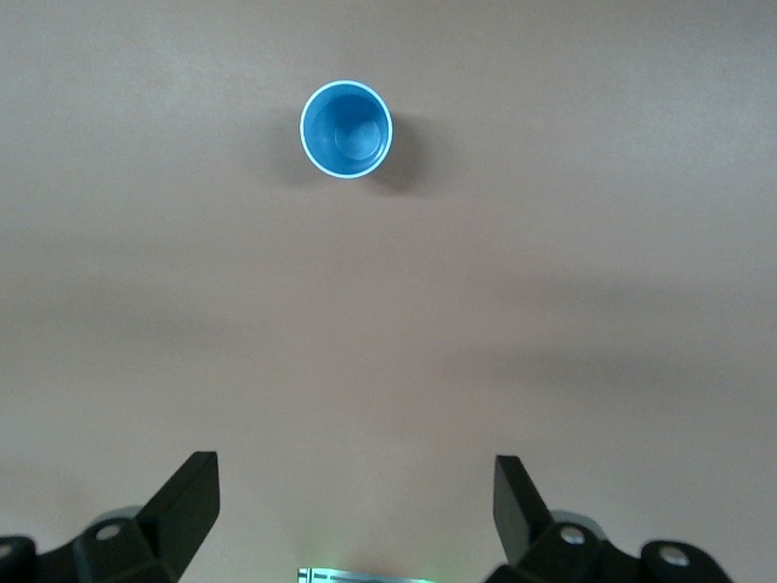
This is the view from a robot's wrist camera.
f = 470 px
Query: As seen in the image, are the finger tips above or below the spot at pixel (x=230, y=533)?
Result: above
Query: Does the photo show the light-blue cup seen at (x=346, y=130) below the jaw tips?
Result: no
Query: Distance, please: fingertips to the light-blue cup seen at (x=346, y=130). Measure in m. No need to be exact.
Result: 0.40 m
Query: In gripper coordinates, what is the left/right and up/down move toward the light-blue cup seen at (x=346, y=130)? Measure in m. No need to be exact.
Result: 0.03 m to the left / 0.19 m up
